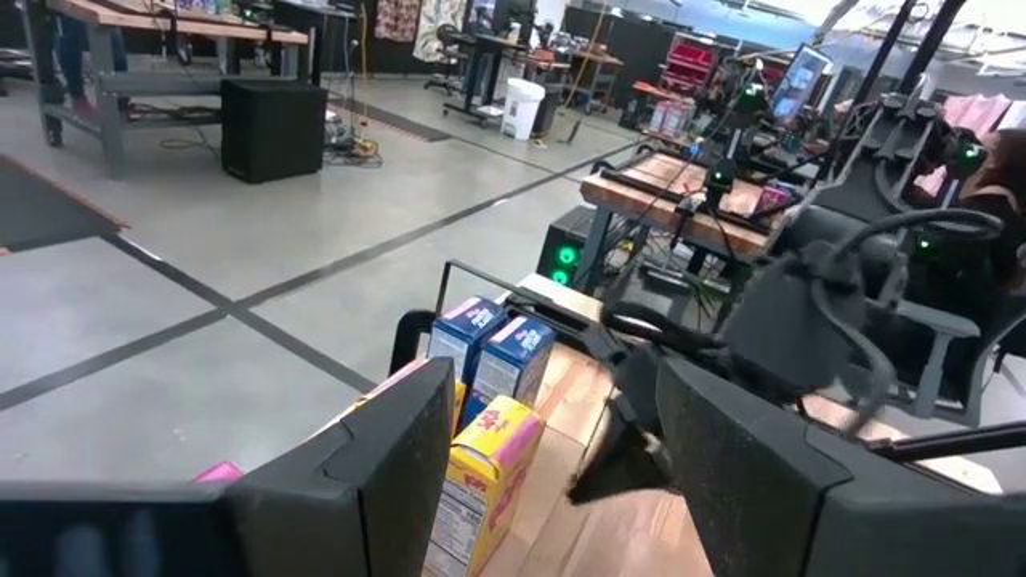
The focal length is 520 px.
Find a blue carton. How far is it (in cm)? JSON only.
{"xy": [460, 330], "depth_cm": 44.5}
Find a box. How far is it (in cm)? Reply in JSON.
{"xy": [497, 443], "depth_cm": 33.5}
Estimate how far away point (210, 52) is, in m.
3.585
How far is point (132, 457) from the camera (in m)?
1.382
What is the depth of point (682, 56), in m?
4.942
